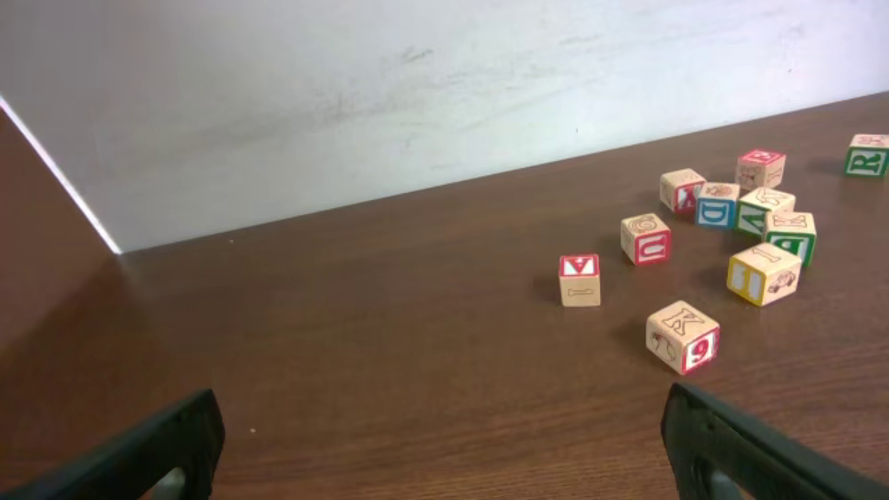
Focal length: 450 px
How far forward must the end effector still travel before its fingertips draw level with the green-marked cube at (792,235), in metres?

approximately 0.234 m

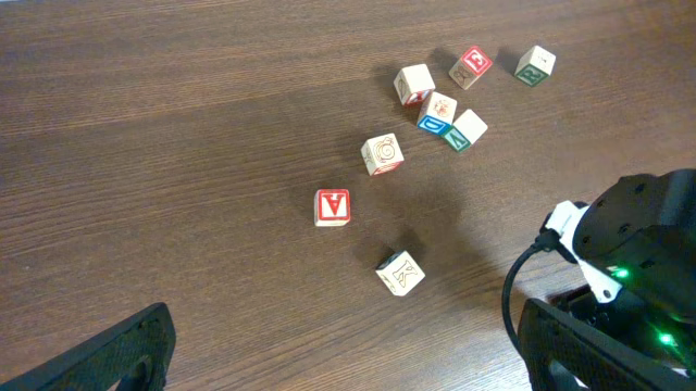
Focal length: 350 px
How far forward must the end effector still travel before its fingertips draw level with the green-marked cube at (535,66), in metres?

approximately 0.376 m

